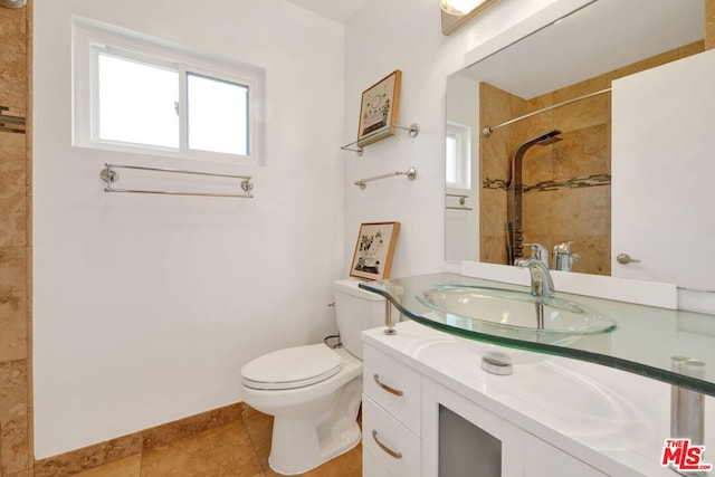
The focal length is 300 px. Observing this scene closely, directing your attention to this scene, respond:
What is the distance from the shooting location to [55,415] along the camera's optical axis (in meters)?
1.28

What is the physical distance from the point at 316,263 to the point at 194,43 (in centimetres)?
134

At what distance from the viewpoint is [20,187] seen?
120 cm

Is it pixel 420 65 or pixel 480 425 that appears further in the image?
pixel 420 65

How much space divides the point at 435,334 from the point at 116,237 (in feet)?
4.77

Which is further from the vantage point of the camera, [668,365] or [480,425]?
[480,425]

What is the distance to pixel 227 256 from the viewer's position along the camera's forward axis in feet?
5.34

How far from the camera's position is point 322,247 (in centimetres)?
192

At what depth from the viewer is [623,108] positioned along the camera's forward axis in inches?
32.3

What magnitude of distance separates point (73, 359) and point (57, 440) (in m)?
0.34

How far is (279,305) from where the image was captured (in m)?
1.78

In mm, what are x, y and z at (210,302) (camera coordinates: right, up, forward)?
(-775, -336, 1591)

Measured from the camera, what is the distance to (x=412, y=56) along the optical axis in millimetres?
1476

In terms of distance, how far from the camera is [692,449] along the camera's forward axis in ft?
1.39

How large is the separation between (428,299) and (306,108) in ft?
4.89

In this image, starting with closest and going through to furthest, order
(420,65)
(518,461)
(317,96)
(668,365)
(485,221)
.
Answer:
(668,365), (518,461), (485,221), (420,65), (317,96)

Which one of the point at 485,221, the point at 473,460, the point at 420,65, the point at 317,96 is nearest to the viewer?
the point at 473,460

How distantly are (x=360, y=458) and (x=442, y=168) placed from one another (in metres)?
1.39

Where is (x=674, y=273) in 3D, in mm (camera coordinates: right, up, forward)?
(779, -85, 742)

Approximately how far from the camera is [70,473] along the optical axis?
1299 mm

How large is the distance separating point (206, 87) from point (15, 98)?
777mm

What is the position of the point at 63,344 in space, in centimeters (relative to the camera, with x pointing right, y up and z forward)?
(-126, -45, 129)
